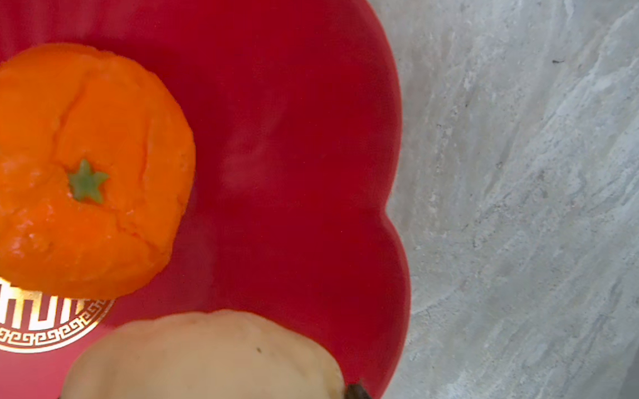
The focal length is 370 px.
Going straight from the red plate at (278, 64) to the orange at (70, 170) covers 0.075 m.
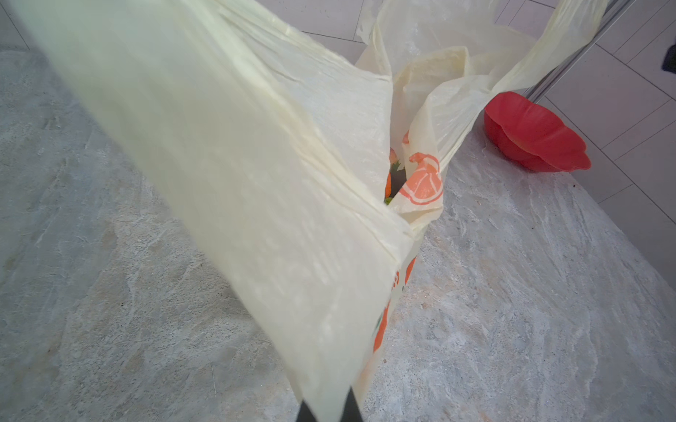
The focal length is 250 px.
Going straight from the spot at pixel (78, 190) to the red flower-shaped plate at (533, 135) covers 0.862 m.
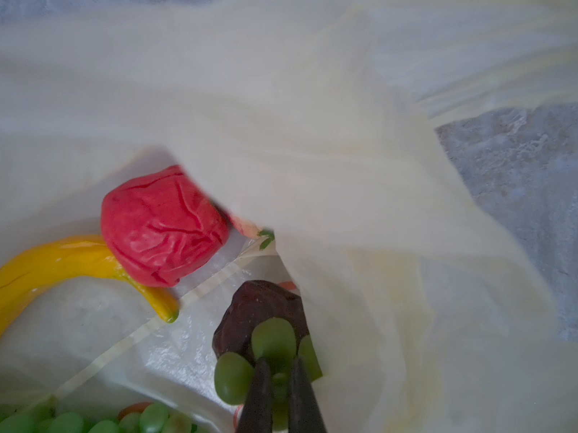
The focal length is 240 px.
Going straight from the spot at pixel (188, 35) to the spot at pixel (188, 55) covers 0.017 m.
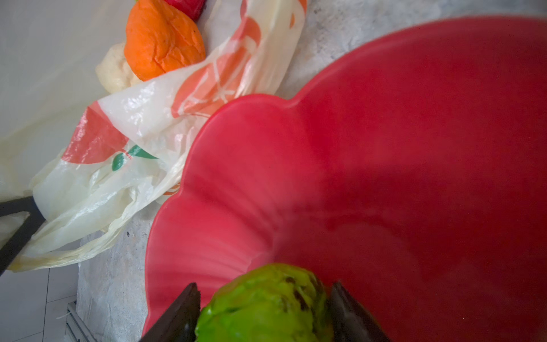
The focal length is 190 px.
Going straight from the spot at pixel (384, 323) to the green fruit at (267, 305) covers 0.068 m.
